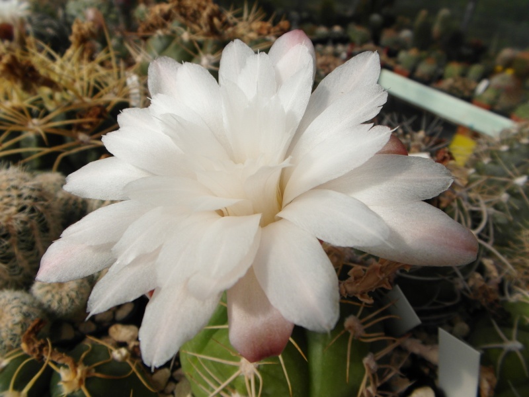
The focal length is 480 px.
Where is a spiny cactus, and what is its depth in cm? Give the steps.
Pixel: (63, 297)
Endpoints: (33, 295), (87, 298)
Size in the image = √((87 − 33)² + (298 − 295)²) = 54 px
Actual size ≈ 1.3 cm
Distance = focal length × actual size ÷ size in the image = 480 × 1.3 ÷ 54 = 11.6 cm
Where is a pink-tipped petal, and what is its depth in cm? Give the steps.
Pixel: (423, 237)
Endpoints: (371, 209), (476, 247)
Size in the image = √((476 − 371)² + (247 − 209)²) = 112 px
Actual size ≈ 1.6 cm
Distance = focal length × actual size ÷ size in the image = 480 × 1.6 ÷ 112 = 6.9 cm
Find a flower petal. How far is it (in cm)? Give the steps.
Pixel: (393, 180)
Endpoints: (319, 187), (451, 176)
Size in the image = √((451 − 319)² + (187 − 176)²) = 132 px
Actual size ≈ 2.0 cm
Distance = focal length × actual size ÷ size in the image = 480 × 2.0 ÷ 132 = 7.3 cm
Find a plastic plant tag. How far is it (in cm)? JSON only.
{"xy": [401, 313], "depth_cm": 9.7}
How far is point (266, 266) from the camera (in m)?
0.07
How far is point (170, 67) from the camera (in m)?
0.09
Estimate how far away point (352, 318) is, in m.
0.09
